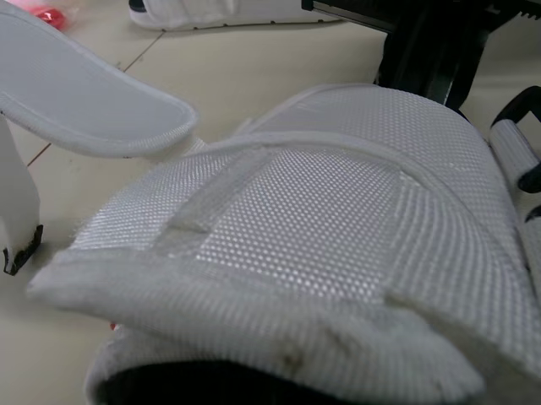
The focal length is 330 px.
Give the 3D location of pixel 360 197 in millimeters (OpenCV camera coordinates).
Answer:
(14, -1, 56)

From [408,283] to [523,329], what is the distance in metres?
0.016

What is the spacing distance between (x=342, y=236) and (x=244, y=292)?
0.67 inches

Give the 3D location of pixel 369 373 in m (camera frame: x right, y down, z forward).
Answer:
(0.013, 0.023, 0.046)

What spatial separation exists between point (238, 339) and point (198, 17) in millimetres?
330

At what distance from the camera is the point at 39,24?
10.8 centimetres

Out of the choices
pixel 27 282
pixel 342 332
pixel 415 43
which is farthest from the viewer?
pixel 27 282

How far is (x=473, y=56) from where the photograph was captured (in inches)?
4.44

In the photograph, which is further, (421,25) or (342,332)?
(421,25)

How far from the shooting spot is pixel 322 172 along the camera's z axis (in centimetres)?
5.9

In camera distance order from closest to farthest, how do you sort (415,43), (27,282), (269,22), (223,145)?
(223,145), (415,43), (27,282), (269,22)

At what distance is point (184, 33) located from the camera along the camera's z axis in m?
0.320

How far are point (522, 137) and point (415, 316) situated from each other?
0.214 ft

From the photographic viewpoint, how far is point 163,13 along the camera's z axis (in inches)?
12.39

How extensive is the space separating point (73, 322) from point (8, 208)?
5.5 centimetres

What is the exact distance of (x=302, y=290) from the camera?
0.046 metres

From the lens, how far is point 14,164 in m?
0.121

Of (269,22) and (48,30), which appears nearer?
(48,30)

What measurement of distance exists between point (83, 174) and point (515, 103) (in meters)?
0.228

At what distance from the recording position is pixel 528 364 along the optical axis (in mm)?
43

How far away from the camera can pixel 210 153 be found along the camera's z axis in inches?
2.59

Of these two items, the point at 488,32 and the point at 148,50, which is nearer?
the point at 488,32

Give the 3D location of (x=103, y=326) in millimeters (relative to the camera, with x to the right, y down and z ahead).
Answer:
(-73, 53, 140)
